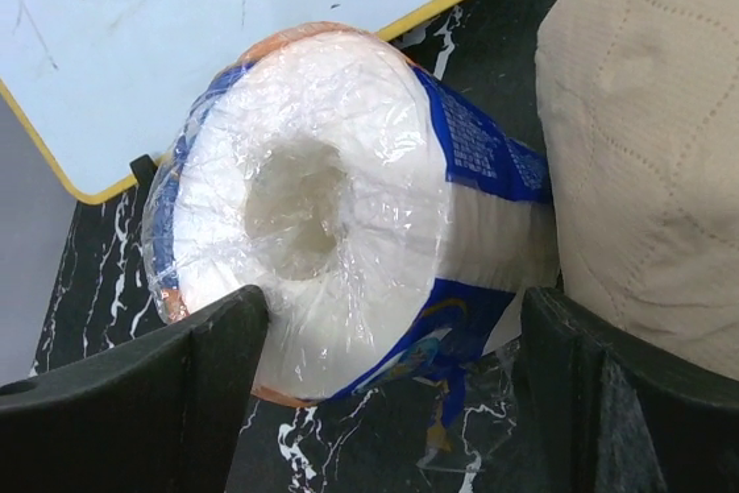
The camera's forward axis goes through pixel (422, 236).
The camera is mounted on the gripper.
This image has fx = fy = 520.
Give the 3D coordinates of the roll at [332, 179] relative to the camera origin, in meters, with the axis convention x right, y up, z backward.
(-0.025, 0.016, -0.143)

